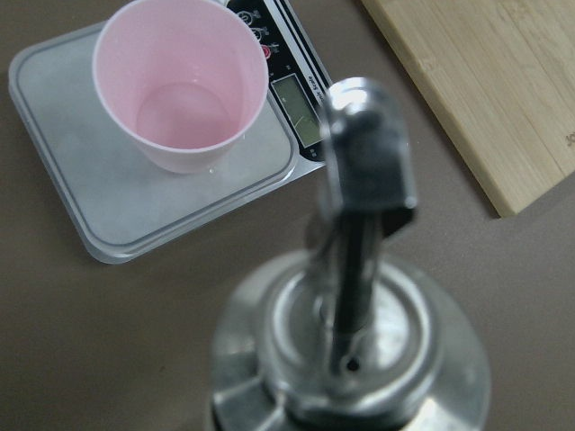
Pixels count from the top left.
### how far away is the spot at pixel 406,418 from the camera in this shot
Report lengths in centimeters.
About 11.8 cm.

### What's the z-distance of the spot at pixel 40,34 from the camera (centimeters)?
About 29.4 cm.

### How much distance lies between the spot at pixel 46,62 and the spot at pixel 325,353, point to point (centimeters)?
About 24.7 cm.

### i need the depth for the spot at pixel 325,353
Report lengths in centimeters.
About 12.4 cm.

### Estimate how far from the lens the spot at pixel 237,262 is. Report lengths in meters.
About 0.300 m.

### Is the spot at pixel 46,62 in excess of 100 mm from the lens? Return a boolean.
True

